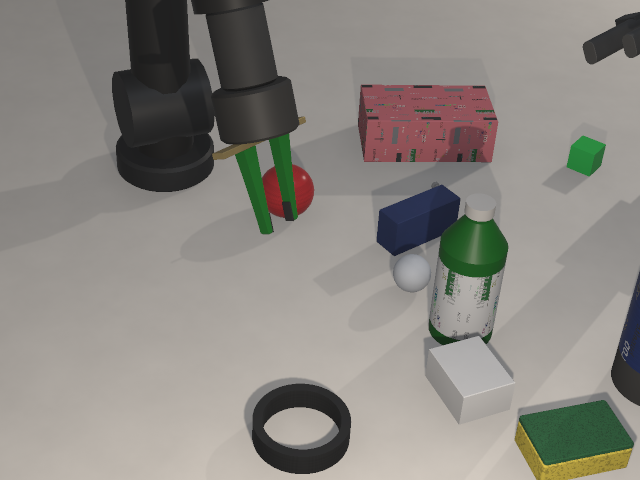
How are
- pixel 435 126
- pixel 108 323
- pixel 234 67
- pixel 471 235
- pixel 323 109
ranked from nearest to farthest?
1. pixel 234 67
2. pixel 471 235
3. pixel 108 323
4. pixel 435 126
5. pixel 323 109

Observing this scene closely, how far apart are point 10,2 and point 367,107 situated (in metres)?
0.68

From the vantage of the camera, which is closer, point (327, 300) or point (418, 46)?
point (327, 300)

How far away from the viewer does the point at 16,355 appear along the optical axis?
1.13m

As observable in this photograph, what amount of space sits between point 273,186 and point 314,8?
0.59m

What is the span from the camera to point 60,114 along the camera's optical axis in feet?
4.92

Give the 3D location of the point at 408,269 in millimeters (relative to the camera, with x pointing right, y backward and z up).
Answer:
(97, -1209, -32)

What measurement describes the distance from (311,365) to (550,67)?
75.4 centimetres

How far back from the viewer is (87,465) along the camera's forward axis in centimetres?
101.9

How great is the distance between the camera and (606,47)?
3.373ft

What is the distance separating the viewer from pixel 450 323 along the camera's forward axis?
1146 millimetres

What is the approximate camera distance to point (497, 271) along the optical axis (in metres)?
1.11

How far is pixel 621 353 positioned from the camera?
1111 mm

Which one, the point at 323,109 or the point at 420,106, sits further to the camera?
the point at 323,109

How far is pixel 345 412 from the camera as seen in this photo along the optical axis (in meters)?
1.05

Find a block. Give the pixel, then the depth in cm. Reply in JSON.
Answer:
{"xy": [586, 155], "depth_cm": 142.5}

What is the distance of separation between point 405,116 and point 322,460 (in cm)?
55.0

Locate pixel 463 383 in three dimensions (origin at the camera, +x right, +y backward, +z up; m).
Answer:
(0.140, -1.070, -0.140)
